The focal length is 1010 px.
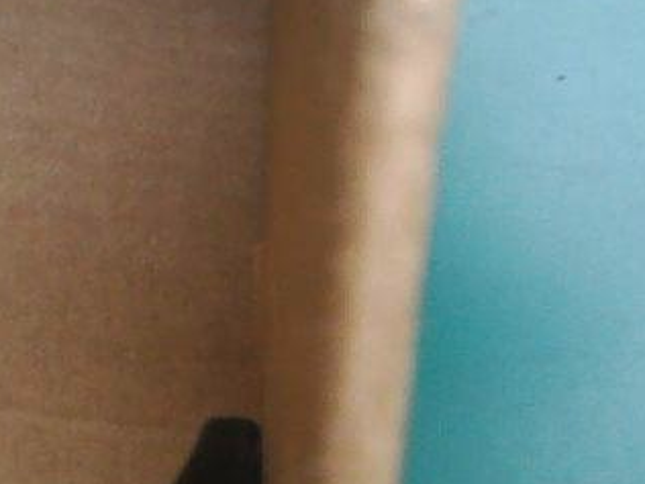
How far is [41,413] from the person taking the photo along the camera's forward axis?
189mm

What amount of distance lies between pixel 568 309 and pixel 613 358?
0.012 metres

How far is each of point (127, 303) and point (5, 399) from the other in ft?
0.098

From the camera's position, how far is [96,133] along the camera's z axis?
183mm

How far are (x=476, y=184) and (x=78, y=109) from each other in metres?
0.074

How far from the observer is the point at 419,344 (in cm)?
18.9

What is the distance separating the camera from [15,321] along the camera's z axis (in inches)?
7.36

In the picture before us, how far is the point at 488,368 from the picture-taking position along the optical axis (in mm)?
189

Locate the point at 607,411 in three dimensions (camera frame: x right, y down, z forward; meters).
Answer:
(0.052, 0.031, 0.189)

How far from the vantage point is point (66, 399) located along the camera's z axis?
0.619 feet

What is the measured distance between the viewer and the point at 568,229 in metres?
0.185

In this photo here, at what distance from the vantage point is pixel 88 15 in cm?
17.9

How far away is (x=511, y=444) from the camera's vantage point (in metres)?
0.191

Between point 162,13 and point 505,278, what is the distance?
79 mm

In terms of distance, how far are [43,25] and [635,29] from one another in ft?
0.345

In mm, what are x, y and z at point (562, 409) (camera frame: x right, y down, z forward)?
(44, 31, 189)

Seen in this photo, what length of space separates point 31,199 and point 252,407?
5.6cm

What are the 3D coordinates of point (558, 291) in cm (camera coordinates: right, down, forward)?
(4.3, 0.9, 18.7)
